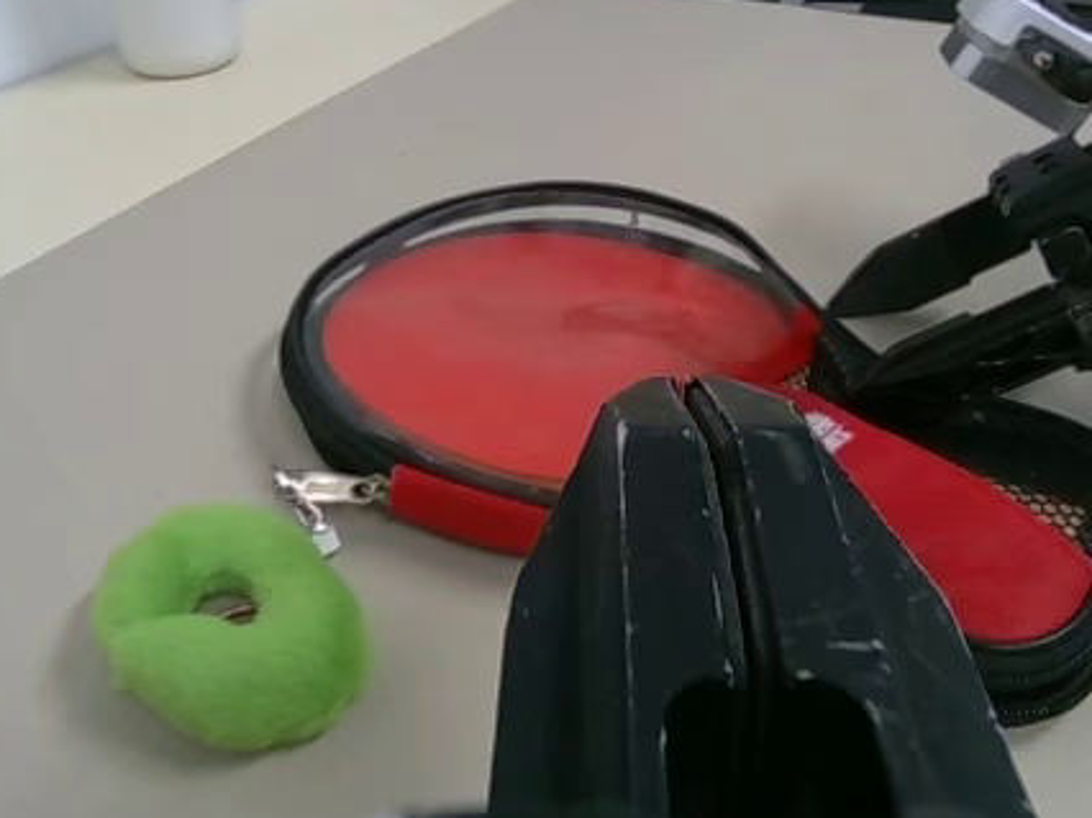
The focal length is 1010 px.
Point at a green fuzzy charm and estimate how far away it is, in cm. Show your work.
Position in the image: (260, 678)
Opposite edges: (145, 702), (322, 558)
Apparent size = √((322 - 145)² + (702 - 558)²) = 228 px
Physical size ≈ 5.1 cm
Depth = focal length · physical size / apparent size = 1010 · 5.1 / 228 = 22.6 cm
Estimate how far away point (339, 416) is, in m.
0.302
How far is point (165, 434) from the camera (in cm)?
32.0
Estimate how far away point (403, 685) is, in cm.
23.9
